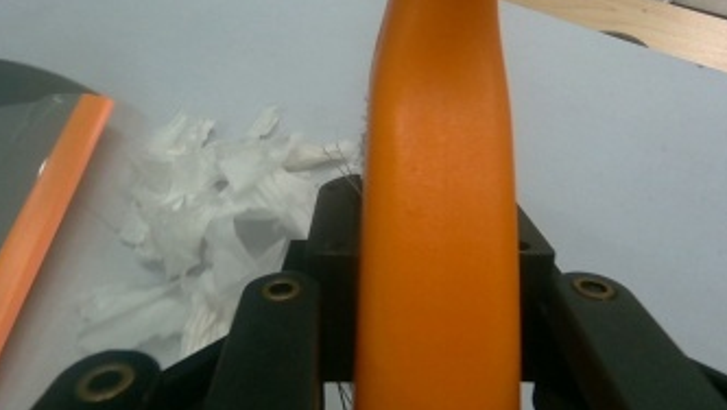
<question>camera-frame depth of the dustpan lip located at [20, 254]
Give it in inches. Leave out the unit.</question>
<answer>8.4</answer>
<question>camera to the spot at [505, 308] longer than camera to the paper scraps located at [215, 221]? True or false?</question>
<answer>false</answer>
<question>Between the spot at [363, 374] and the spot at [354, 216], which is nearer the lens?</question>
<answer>spot at [363, 374]</answer>
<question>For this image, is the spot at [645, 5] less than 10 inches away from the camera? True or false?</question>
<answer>false</answer>
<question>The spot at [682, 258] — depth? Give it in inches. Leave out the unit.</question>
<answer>8.8</answer>
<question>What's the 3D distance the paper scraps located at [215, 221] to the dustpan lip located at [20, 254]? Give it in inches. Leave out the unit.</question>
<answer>3.7</answer>
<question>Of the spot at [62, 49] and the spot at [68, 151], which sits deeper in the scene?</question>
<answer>spot at [62, 49]</answer>
